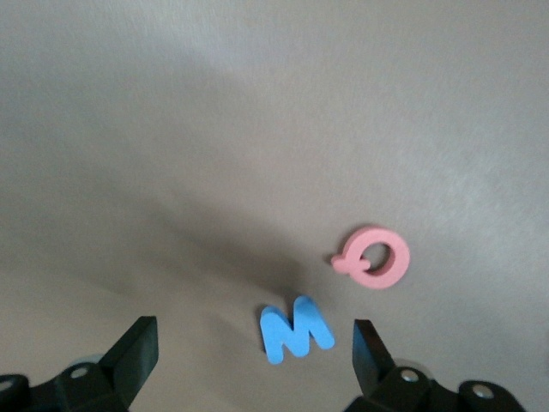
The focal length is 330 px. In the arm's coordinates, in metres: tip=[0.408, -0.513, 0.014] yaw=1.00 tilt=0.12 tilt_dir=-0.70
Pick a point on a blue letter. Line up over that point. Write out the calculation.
Blue letter: pixel (277, 330)
Going straight down, the gripper lands at: (258, 316)
Gap right in the picture ≈ 0.010 m
Gap up in the picture ≈ -0.008 m
Picture right, in the arm's axes = (cos(yaw), sin(yaw)) = (cos(1.00), sin(1.00)) = (0.540, 0.841)
Picture up, in the arm's axes = (-sin(yaw), cos(yaw)) = (-0.841, 0.540)
Move = gap right * picture right + gap up * picture up = 0.010 * (0.540, 0.841) + (-0.008) * (-0.841, 0.540) = (0.012, 0.004) m
Goal = tip + move = (0.408, -0.513) + (0.012, 0.004) = (0.420, -0.509) m
Length of the move = sqrt(0.012^2 + 0.004^2) = 0.013 m
Lined up to begin with (within 0.02 m)? 0.013 < 0.02, so yes
